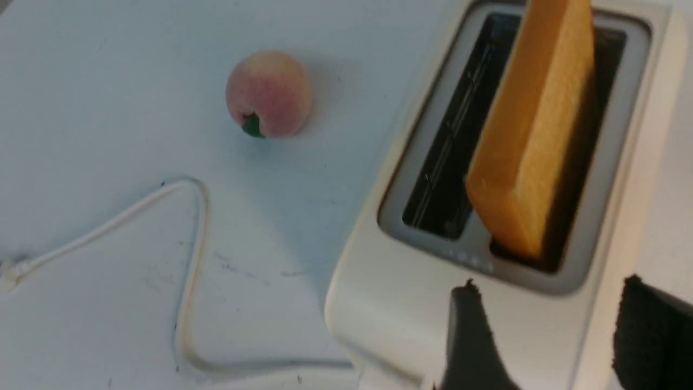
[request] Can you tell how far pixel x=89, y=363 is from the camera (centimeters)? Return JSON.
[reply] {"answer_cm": 41.8}
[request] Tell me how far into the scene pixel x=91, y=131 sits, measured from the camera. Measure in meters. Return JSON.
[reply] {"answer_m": 0.553}
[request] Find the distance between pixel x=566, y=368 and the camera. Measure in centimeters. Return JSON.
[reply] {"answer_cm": 18.5}
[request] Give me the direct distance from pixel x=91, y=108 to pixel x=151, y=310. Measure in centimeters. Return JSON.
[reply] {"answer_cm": 28.1}
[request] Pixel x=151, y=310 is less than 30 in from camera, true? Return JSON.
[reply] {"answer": true}
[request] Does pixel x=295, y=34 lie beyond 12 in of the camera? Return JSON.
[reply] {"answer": true}
